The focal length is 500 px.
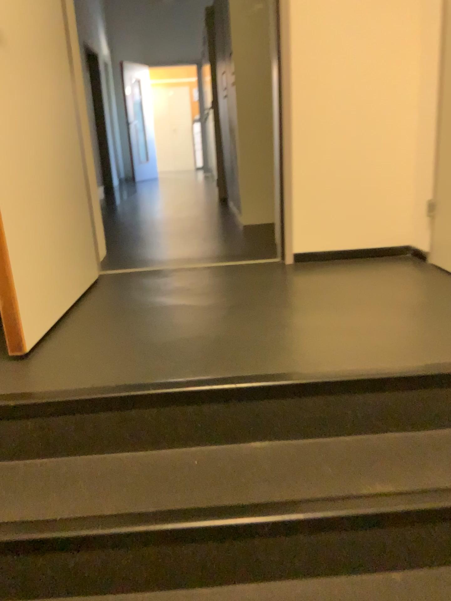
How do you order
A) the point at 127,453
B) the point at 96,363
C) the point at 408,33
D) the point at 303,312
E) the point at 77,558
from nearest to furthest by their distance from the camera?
the point at 77,558 < the point at 127,453 < the point at 96,363 < the point at 303,312 < the point at 408,33

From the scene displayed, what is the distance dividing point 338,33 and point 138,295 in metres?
1.40

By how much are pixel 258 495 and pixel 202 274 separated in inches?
51.8

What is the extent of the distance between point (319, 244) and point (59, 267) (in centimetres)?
123

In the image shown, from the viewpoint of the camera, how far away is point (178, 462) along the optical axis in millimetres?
1236

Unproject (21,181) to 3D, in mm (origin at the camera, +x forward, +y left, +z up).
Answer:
(1462, 590, 328)

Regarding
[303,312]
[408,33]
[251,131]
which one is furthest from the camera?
[251,131]

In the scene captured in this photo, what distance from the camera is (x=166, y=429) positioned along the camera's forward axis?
1280 mm

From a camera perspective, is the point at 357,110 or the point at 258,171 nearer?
the point at 357,110

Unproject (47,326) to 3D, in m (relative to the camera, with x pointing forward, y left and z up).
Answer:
(1.63, 0.57, -0.10)

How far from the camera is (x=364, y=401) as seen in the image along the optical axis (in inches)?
50.0

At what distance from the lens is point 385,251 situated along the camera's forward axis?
2.48 metres

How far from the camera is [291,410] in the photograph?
127 cm

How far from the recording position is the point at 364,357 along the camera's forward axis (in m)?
1.36

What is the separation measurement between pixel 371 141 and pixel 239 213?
5.74ft

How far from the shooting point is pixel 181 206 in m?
4.63

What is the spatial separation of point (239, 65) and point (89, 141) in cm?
143

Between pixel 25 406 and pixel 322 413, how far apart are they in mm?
740

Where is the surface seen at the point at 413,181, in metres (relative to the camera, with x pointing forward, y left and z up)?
(2.33, -0.87, 0.52)

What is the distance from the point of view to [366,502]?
3.50ft

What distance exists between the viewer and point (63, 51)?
6.50ft

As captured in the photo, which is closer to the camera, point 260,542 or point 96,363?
point 260,542
